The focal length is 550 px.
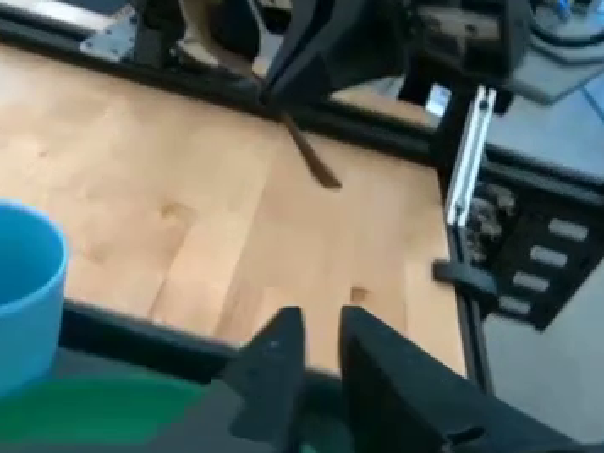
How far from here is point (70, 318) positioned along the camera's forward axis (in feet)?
1.083

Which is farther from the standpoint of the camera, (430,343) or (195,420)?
(430,343)

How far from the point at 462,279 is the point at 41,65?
1.687ft

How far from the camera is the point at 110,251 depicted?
0.408 metres

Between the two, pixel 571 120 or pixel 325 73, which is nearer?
pixel 325 73

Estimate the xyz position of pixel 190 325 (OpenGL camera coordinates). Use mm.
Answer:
(-77, -68, -372)

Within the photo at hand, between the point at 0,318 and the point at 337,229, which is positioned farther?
the point at 337,229

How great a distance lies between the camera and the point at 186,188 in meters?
0.498

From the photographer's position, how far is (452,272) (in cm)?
49.1

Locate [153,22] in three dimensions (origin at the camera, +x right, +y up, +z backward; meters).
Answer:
(-0.167, 0.228, -0.610)

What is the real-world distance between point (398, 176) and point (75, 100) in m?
0.361

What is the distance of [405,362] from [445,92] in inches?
33.71

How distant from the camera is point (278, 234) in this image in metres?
0.481

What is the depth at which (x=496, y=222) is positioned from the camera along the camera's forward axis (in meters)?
0.698

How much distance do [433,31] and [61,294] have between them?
0.742 feet

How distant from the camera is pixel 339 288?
445mm

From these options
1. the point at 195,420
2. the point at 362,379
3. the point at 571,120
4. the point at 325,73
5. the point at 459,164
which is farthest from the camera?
the point at 571,120

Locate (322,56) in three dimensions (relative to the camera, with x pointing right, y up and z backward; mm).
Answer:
(10, 88, -289)

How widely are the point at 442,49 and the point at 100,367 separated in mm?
266

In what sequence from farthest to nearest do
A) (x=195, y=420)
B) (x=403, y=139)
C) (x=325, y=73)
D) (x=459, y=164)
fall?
1. (x=403, y=139)
2. (x=459, y=164)
3. (x=325, y=73)
4. (x=195, y=420)

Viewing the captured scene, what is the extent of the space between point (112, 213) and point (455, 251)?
1.046ft

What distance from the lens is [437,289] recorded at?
480 mm

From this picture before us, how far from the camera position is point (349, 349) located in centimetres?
9.4
